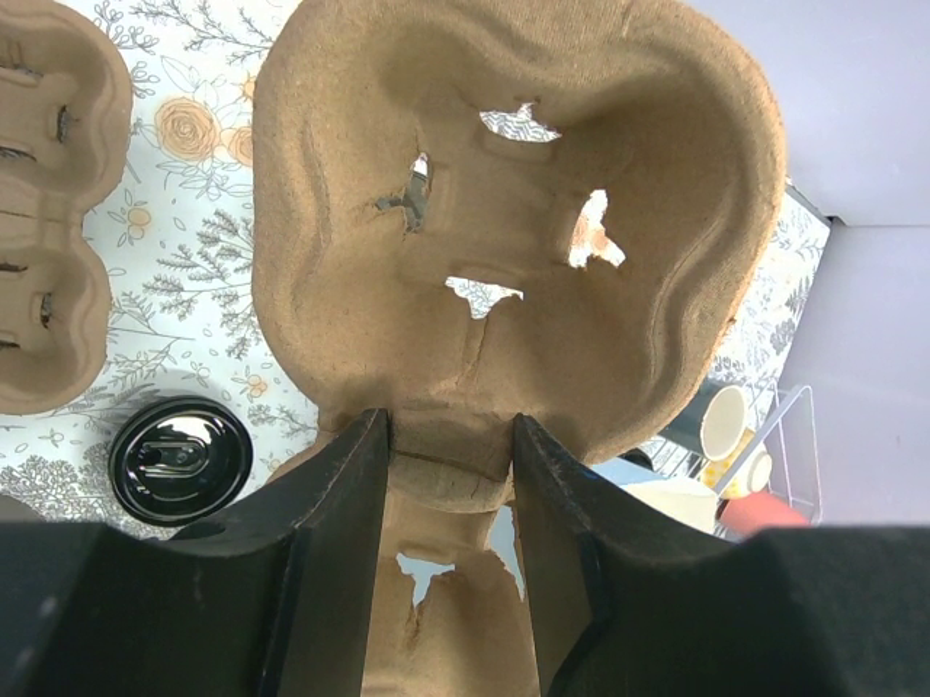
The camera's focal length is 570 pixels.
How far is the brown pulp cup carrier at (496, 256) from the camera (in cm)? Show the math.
Real size ≈ 10.3 cm
Endpoints: (255, 256), (759, 256)
Size in pixels = 759 - 255 = 504 px
Depth = focal length * real size / size in pixels = 570 * 10.3 / 504 = 11.6 cm
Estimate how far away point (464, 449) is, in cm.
14.5
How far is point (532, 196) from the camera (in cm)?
15.4
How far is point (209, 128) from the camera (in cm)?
38.0
